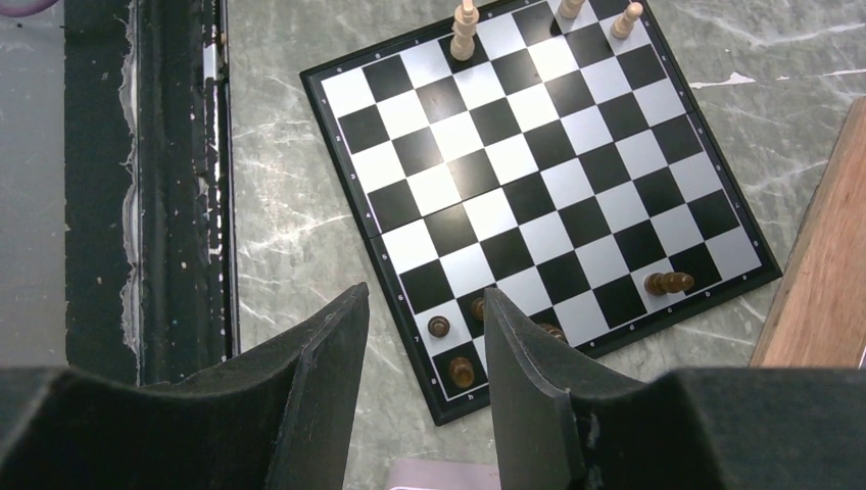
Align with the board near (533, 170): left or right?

right

